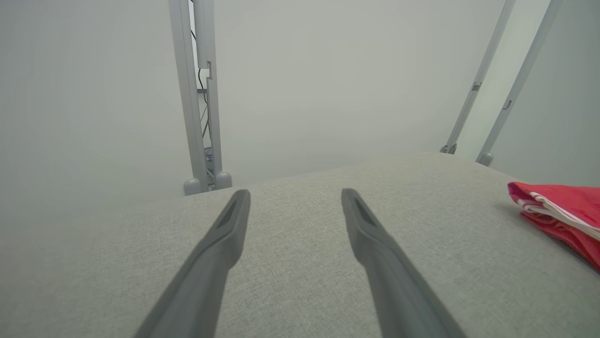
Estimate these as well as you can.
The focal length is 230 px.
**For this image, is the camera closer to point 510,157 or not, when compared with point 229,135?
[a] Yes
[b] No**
b

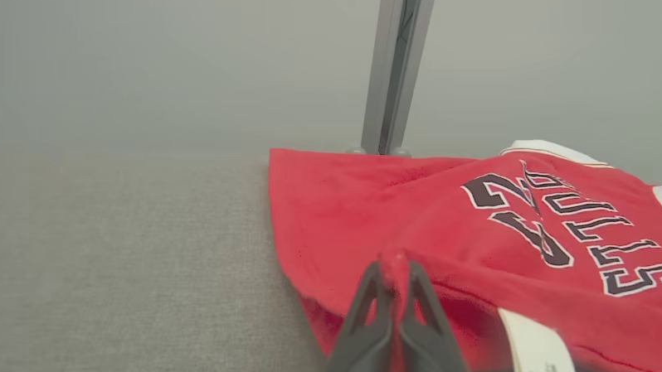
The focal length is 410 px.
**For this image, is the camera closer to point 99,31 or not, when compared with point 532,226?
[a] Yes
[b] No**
b

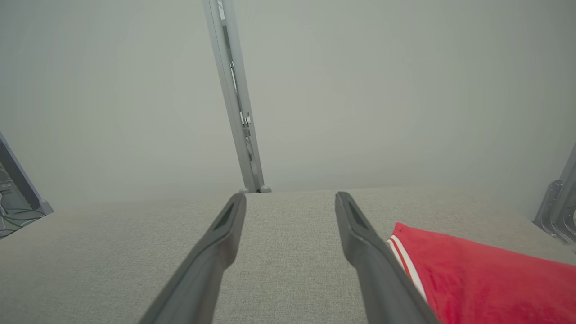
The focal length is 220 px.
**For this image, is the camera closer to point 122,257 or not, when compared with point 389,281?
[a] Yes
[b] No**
b

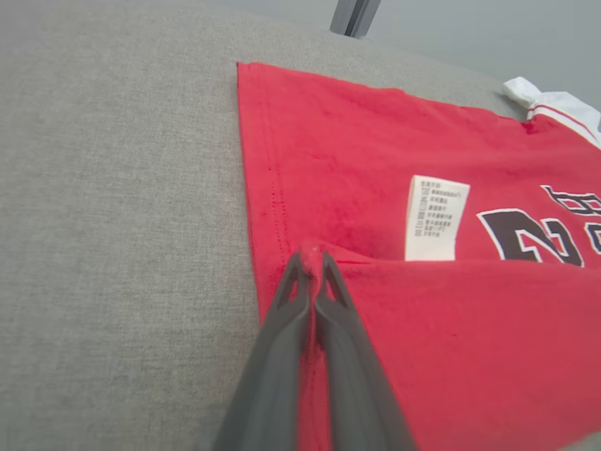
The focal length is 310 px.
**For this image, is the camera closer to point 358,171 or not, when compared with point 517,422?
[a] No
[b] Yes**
a

